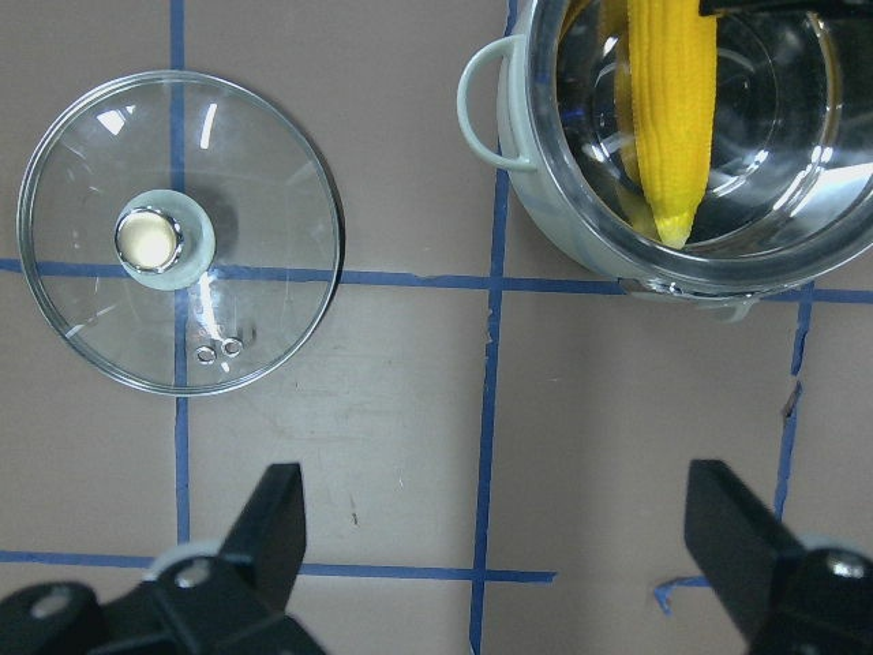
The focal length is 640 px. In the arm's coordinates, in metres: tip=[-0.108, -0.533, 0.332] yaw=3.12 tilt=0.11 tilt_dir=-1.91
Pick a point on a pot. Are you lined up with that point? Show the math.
Pot: at (783, 214)
Where the gripper would land: (458, 330)
Error right in the image ≈ 0.206 m
Error up in the image ≈ 0.080 m
Image right, in the arm's axes = (cos(yaw), sin(yaw)) = (cos(3.12), sin(3.12)) = (-1.000, 0.022)
Image up, in the arm's axes = (-sin(yaw), cos(yaw)) = (-0.022, -1.000)
Move = error right × image right + error up × image up = 0.206 × (-1.000, 0.022) + 0.080 × (-0.022, -1.000) = (-0.208, -0.075) m
Goal = tip + move = (-0.108, -0.533) + (-0.208, -0.075) = (-0.316, -0.608) m
Length of the move = √((-0.208)² + (-0.075)²) = 0.221 m
Lined up (within 0.02 m)? 0.221 ≥ 0.02, so no
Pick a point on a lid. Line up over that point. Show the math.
Lid: at (180, 225)
Where the gripper would land: (458, 330)
Error right in the image ≈ -0.188 m
Error up in the image ≈ 0.080 m
Image right, in the arm's axes = (cos(yaw), sin(yaw)) = (cos(3.12), sin(3.12)) = (-1.000, 0.022)
Image up, in the arm's axes = (-sin(yaw), cos(yaw)) = (-0.022, -1.000)
Move = error right × image right + error up × image up = -0.188 × (-1.000, 0.022) + 0.080 × (-0.022, -1.000) = (0.186, -0.084) m
Goal = tip + move = (-0.108, -0.533) + (0.186, -0.084) = (0.078, -0.617) m
Length of the move = √(0.186² + (-0.084)²) = 0.204 m
Lined up already (within 0.02 m)? 0.204 ≥ 0.02, so no
